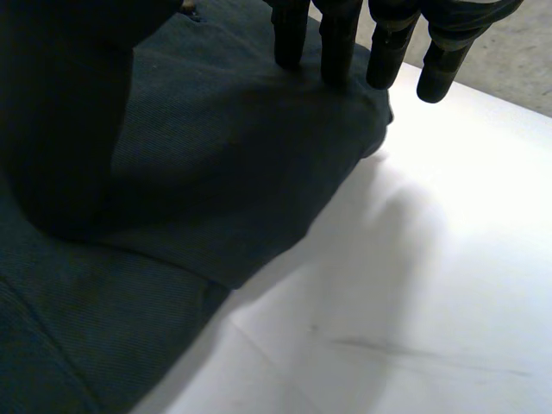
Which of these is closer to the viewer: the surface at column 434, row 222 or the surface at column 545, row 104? Checking the surface at column 434, row 222 against the surface at column 545, row 104, the one with less depth is the surface at column 434, row 222.
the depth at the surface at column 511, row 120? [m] The depth at the surface at column 511, row 120 is 0.434 m.
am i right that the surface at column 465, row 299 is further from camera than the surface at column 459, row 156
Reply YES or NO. NO
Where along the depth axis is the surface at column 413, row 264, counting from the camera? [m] The estimated depth of the surface at column 413, row 264 from the camera is 0.265 m.
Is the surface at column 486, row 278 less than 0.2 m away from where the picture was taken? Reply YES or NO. NO
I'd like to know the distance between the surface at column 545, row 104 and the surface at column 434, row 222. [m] The surface at column 545, row 104 and the surface at column 434, row 222 sit about 0.322 m from each other.
